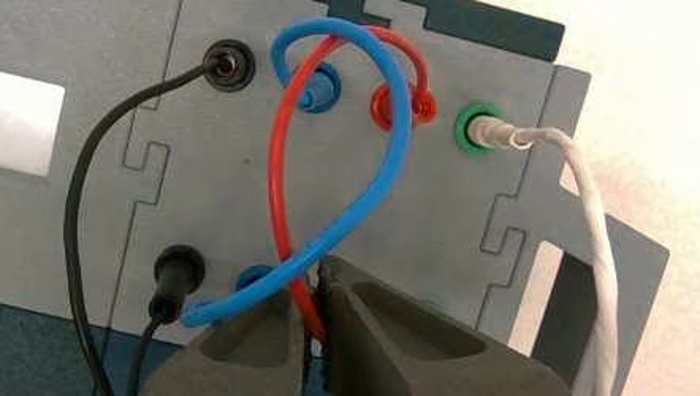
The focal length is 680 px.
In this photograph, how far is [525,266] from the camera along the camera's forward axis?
194 millimetres

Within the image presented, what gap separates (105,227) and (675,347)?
246 mm

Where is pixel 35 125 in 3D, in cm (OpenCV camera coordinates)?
(-8.3, -1.9, 16.9)

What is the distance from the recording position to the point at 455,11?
0.584 feet

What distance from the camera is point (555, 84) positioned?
0.608 feet

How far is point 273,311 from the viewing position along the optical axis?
4.22 inches

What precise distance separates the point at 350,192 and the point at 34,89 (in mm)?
88

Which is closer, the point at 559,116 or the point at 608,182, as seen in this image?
the point at 559,116

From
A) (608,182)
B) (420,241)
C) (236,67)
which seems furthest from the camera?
(608,182)

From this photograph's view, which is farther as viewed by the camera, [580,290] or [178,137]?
[580,290]

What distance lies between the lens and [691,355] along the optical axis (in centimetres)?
30.7

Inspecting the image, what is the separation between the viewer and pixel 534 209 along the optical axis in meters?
0.191

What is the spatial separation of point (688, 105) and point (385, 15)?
0.164 metres

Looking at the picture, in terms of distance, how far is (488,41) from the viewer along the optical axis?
0.181 m

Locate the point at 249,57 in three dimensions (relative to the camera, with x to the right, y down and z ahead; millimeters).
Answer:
(-26, -36, 170)

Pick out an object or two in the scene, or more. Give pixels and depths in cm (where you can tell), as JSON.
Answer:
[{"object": "green-ringed socket", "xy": [475, 127], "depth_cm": 17.7}, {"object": "blue lead", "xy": [396, 124]}, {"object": "red wire", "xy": [279, 165]}, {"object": "white lead", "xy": [596, 244]}]

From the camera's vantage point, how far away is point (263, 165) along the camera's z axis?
7.03 inches

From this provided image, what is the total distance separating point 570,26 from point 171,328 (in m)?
0.189
